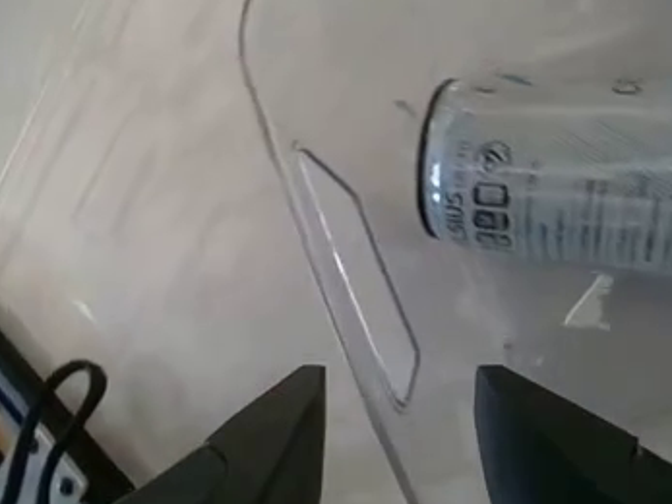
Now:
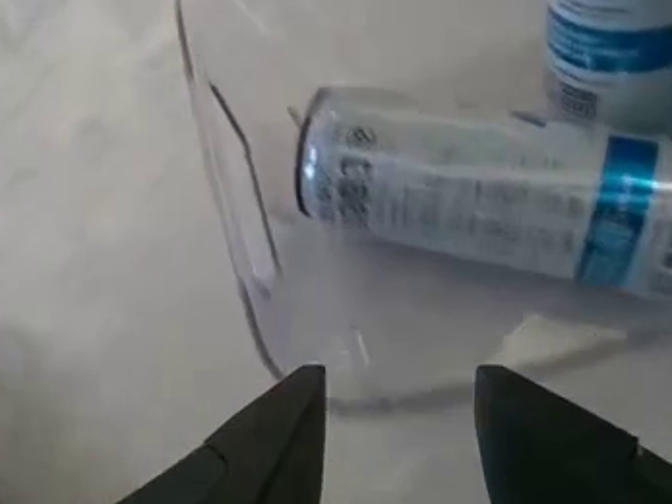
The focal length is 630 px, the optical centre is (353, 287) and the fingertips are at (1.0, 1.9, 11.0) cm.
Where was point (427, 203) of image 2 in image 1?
[586, 221]
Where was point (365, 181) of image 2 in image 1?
[501, 205]
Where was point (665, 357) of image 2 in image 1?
out of view
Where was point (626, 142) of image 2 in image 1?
out of view
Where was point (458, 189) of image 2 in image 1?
[626, 198]
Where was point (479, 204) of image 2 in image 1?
[659, 212]
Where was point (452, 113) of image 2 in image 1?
[605, 102]
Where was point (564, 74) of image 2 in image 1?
out of view
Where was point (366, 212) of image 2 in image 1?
[509, 239]
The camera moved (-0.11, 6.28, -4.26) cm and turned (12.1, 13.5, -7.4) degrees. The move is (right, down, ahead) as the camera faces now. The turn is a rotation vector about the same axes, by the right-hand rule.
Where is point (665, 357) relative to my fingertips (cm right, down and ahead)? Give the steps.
Same point in image 1: out of view, so can't triangulate
Estimated depth ≈ 24.4 cm
Right of the camera = (x - centre x) * depth / focal length = (665 - 353) * 24.4 / 630 = 12.1 cm
Down from the camera = (y - centre y) * depth / focal length = (357 - 287) * 24.4 / 630 = 2.7 cm
Offset = (right, down, depth) - fingertips = (12.1, 2.7, 24.4) - (1.0, 1.9, 11.0) = (11.1, 0.8, 13.4) cm
Between the fingers? no
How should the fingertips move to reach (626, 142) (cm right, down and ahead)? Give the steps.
Same point in image 1: out of view, so can't triangulate
Estimated depth ≈ 21.2 cm
Right of the camera = (x - centre x) * depth / focal length = (626 - 353) * 21.2 / 630 = 9.2 cm
Down from the camera = (y - centre y) * depth / focal length = (142 - 287) * 21.2 / 630 = -4.9 cm
Offset = (right, down, depth) - fingertips = (9.2, -4.9, 21.2) - (1.0, 1.9, 11.0) = (8.2, -6.8, 10.2) cm
Between the fingers? no
